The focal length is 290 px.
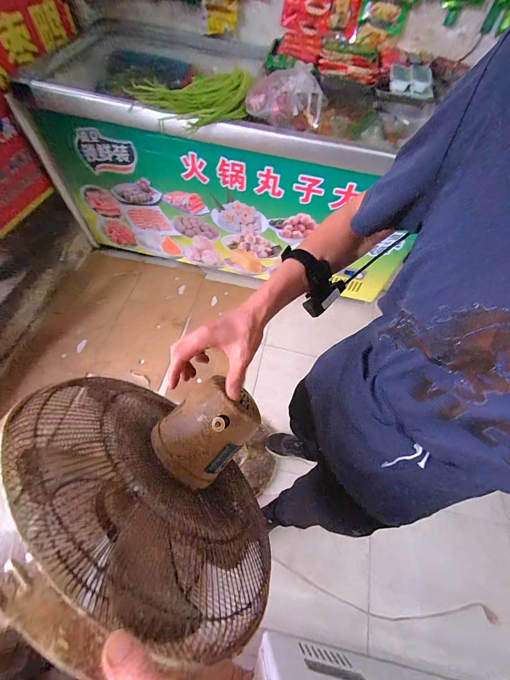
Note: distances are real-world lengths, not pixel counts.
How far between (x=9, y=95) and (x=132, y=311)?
93.1 centimetres

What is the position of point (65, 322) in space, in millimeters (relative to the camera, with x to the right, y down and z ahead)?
(-946, -88, 1432)

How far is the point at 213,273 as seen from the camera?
1646 mm

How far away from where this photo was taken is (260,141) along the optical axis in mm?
1030

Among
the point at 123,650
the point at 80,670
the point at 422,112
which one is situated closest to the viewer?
the point at 123,650

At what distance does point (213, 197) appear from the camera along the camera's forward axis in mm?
1264

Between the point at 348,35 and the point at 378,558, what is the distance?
2104 mm

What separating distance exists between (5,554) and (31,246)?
1.596m

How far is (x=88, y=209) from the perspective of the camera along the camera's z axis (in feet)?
4.753

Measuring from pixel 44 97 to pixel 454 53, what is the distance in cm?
158.9

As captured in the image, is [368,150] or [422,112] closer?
[368,150]

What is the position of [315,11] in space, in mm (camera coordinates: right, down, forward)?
(231, -1261, 1100)

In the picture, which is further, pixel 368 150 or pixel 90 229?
pixel 90 229

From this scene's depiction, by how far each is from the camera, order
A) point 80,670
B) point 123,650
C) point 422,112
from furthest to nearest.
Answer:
point 422,112 > point 80,670 > point 123,650

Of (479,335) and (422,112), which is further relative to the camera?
(422,112)

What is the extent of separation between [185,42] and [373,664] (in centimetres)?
249.6

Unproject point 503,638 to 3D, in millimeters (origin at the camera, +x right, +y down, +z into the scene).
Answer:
(851, 1022, 983)

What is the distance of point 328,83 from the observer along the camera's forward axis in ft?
3.538

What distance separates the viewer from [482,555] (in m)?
1.133

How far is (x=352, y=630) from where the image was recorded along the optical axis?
1.005m

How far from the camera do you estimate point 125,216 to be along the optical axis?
1.441 metres

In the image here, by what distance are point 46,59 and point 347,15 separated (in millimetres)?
1233

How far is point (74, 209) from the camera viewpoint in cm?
145.4
